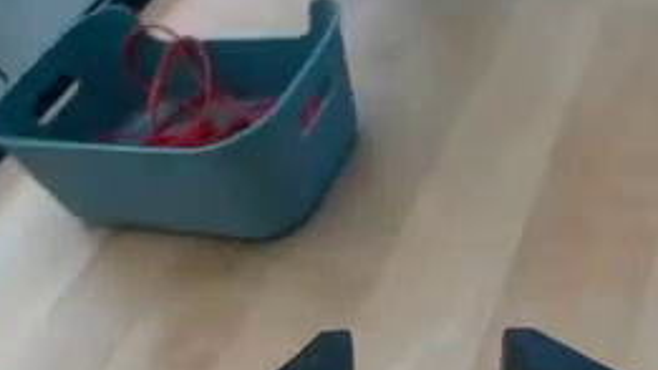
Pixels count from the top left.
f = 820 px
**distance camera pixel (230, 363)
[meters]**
0.294 meters

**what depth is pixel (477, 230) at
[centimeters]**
30.5 centimeters

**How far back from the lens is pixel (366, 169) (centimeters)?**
35.2 centimeters

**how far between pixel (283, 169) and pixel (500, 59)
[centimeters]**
12.8 centimeters

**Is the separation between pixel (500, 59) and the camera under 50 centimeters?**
yes

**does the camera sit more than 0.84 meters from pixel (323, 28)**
no

